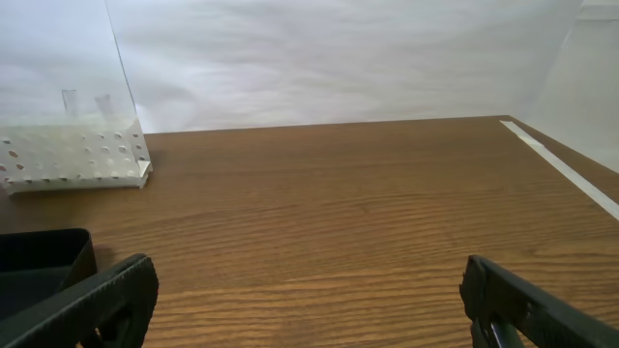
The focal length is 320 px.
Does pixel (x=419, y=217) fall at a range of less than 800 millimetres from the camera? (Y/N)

Y

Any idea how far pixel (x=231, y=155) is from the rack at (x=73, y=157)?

Straight line: 214 millimetres.

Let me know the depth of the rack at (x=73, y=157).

About 412 millimetres from the camera.

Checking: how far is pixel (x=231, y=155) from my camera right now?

Pixel (x=231, y=155) sits about 528 millimetres away.

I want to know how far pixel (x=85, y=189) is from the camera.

Its depth is about 437 millimetres.

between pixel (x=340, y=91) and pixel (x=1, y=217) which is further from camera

I'd go with pixel (x=340, y=91).

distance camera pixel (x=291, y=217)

About 390 millimetres.

